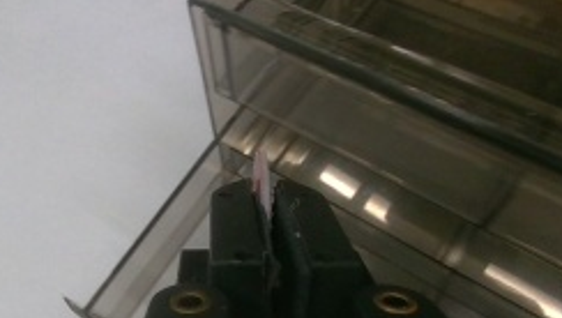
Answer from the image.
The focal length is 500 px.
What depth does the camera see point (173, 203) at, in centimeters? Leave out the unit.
20.9
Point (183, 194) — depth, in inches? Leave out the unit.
8.3
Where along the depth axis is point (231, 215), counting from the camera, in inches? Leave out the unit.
3.7
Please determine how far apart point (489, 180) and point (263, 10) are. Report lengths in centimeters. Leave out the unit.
6.3
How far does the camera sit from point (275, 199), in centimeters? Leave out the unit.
10.3
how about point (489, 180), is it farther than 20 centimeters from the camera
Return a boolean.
False
